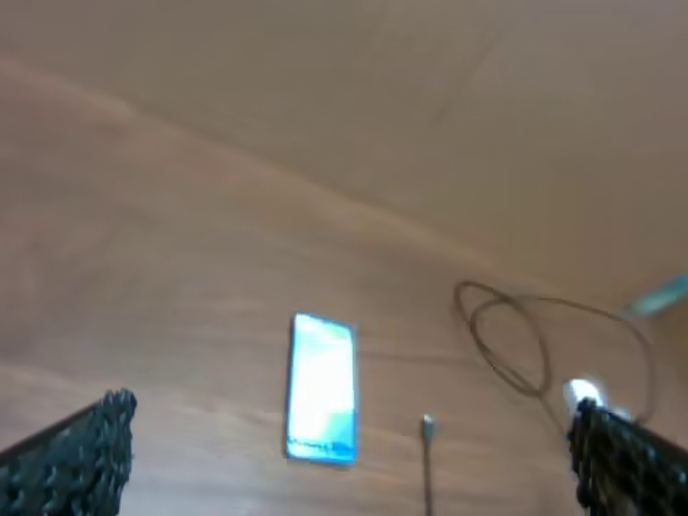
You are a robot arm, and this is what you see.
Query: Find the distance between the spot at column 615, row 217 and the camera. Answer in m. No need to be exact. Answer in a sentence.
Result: Seen from the camera, the spot at column 615, row 217 lies at a depth of 0.80 meters.
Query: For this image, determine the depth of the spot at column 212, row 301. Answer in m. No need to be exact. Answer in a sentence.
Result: The camera sees the spot at column 212, row 301 at a depth of 0.49 meters.
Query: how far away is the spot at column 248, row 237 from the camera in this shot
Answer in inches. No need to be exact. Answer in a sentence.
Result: In this image, the depth of the spot at column 248, row 237 is roughly 22 inches.
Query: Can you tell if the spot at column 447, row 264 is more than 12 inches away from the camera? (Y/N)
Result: Y.
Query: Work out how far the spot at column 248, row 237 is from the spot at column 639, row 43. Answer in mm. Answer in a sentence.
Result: The spot at column 248, row 237 and the spot at column 639, row 43 are 542 millimeters apart.
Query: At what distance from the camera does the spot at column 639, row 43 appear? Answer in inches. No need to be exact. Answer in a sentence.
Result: From where the picture was taken, the spot at column 639, row 43 is about 22 inches away.
